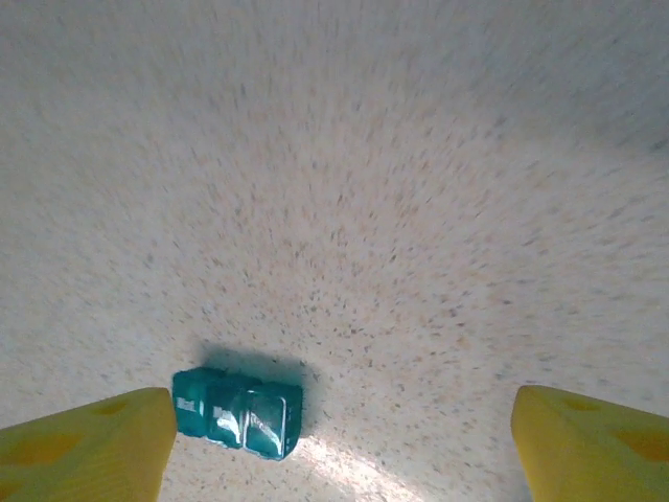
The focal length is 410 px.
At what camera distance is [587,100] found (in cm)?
20.2

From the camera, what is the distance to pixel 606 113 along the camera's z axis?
199 mm

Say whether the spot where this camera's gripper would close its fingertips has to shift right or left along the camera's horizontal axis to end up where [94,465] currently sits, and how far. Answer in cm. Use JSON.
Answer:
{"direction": "left", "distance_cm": 4.0}

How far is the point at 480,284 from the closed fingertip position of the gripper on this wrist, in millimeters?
148

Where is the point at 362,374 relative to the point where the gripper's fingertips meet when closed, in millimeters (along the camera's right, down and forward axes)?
(14, 36, 149)

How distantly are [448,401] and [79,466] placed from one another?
7.71 inches

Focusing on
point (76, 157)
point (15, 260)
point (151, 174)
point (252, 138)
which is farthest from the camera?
point (15, 260)

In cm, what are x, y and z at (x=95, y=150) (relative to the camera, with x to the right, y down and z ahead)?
(-19.9, -8.7, 33.6)

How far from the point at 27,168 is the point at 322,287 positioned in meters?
0.31

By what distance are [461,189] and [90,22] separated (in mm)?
342

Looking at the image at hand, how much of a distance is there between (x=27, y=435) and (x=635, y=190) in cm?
23.9

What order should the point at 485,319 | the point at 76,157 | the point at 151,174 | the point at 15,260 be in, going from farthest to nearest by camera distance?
1. the point at 15,260
2. the point at 76,157
3. the point at 151,174
4. the point at 485,319

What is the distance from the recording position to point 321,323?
9.97 inches

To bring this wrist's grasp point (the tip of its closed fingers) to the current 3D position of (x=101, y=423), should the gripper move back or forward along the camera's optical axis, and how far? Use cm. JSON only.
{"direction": "back", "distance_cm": 2.0}

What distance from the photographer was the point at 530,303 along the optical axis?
20.9 centimetres

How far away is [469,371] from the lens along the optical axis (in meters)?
0.22

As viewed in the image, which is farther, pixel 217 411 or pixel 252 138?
pixel 252 138

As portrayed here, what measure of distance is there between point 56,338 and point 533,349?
1.205 feet

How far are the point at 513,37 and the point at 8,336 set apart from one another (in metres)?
0.47

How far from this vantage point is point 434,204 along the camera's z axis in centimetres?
22.9

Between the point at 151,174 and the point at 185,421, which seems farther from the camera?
the point at 151,174

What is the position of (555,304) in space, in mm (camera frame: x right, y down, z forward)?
(110, 25, 204)

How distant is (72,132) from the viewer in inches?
13.68

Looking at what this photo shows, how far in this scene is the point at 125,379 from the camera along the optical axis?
0.31 meters

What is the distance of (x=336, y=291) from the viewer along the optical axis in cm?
25.0

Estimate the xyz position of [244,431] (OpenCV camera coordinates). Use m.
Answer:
(-0.055, 0.105, 0.242)
